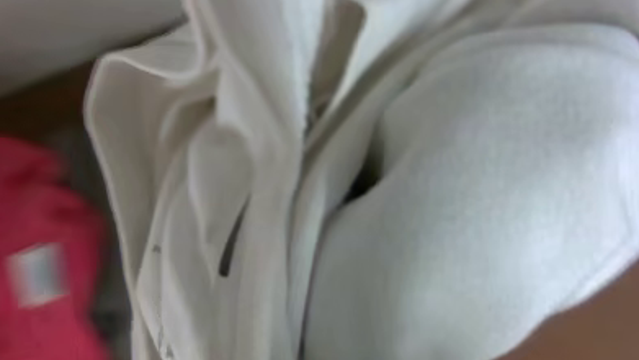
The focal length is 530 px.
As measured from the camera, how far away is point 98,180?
368 millimetres

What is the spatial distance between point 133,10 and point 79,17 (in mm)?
40

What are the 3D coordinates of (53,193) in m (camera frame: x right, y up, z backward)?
(-0.180, -0.009, -0.346)

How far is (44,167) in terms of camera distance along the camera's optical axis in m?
0.361

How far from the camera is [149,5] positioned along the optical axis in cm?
39.7

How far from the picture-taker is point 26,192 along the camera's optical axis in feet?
1.124

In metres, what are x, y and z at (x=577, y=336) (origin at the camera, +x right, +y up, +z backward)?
(0.150, -0.091, -0.313)

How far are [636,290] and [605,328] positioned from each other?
0.089ft

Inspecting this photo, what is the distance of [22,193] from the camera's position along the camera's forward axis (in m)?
0.342

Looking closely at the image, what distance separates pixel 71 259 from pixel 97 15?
0.615ft

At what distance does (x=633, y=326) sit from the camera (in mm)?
306

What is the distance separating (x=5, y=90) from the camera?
471 millimetres

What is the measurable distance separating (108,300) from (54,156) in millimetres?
116

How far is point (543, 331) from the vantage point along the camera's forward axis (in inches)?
12.52

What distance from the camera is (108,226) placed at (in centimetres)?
35.3

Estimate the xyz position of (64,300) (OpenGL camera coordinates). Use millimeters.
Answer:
(-159, -75, -315)
